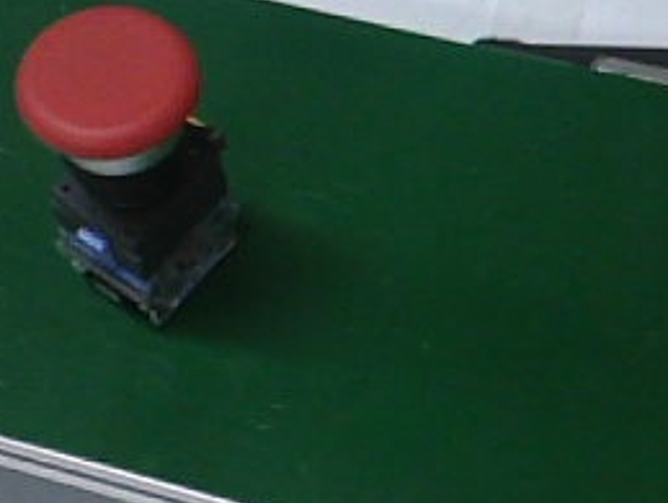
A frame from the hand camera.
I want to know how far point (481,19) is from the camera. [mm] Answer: 457 millimeters
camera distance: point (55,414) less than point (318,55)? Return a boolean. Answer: True
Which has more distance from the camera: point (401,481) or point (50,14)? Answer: Point (50,14)
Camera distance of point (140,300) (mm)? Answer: 305 millimeters
